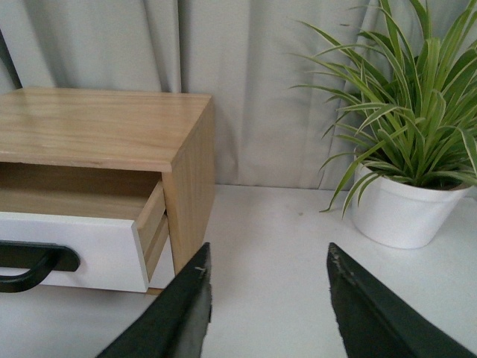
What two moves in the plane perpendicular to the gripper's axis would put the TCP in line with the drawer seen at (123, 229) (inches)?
Go 3.9 in to the left and 3.1 in down.

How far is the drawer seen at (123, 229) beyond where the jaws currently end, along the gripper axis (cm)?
Close to 10.6 cm.

